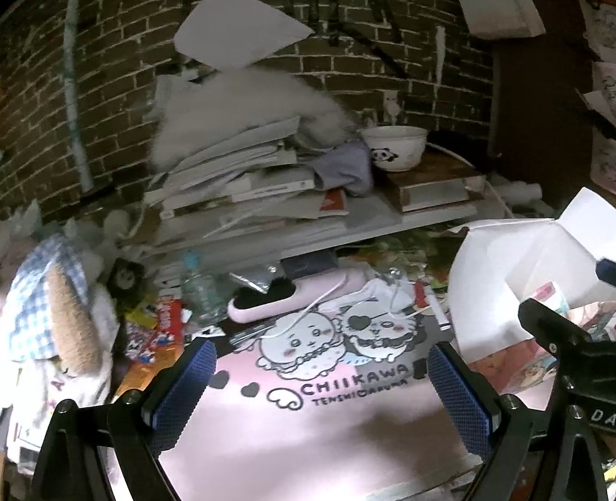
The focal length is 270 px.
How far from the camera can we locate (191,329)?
33.6 centimetres

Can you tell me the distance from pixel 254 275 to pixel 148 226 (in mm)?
231

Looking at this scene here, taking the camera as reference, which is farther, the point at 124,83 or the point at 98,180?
the point at 98,180

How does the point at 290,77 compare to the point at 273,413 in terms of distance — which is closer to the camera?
the point at 273,413

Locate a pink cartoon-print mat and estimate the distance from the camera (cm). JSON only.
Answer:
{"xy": [319, 429], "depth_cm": 22.7}

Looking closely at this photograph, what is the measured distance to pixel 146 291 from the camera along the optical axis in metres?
0.379

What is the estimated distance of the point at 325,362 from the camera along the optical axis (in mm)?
297

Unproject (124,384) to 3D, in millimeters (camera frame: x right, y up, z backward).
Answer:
(-229, -159, -248)

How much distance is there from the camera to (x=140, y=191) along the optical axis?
62.2 cm

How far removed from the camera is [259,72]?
0.445 metres

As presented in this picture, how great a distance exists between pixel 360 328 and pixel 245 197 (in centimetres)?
24.8

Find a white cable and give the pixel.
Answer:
[324, 295]

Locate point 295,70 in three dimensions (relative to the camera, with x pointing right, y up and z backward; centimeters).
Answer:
(-3.3, 43.0, -54.2)

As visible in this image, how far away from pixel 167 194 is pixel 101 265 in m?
0.159

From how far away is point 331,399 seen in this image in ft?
0.837

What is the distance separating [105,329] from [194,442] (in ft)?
0.536

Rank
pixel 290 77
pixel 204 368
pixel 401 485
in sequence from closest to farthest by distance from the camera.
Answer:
pixel 204 368 < pixel 401 485 < pixel 290 77

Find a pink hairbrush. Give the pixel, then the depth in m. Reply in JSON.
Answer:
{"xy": [274, 297], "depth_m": 0.352}

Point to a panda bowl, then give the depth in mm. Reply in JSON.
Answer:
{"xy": [393, 147], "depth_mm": 374}

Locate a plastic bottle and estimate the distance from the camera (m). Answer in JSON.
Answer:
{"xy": [200, 288], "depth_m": 0.331}

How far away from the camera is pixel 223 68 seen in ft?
1.659

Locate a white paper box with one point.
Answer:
(486, 283)

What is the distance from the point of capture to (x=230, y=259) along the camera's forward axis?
14.46 inches
